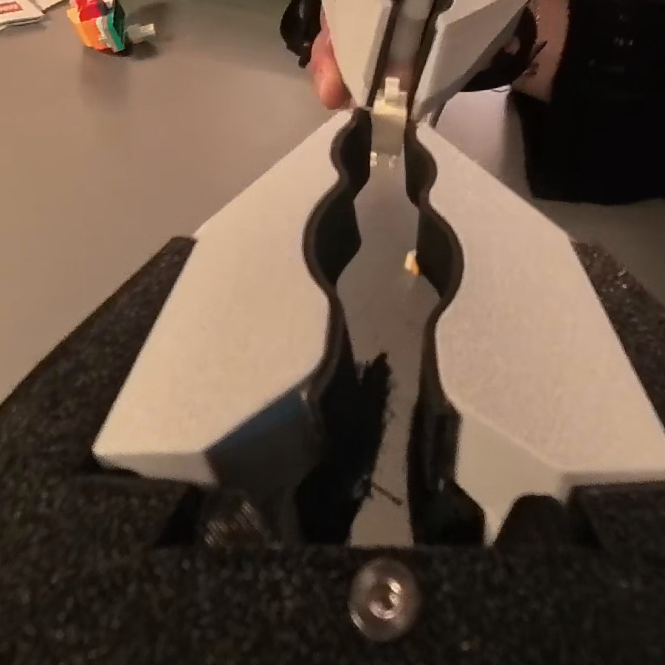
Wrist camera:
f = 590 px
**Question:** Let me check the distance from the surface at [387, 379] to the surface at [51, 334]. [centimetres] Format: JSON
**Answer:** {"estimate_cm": 11.6}

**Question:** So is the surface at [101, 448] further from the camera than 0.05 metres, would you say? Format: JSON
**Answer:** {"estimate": true}

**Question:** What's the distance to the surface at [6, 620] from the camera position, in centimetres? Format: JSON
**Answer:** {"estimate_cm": 6.2}

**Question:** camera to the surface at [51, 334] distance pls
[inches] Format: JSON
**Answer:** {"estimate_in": 8.6}

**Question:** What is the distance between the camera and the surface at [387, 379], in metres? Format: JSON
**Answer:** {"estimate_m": 0.212}

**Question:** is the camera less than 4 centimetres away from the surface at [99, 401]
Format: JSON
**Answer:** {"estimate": false}

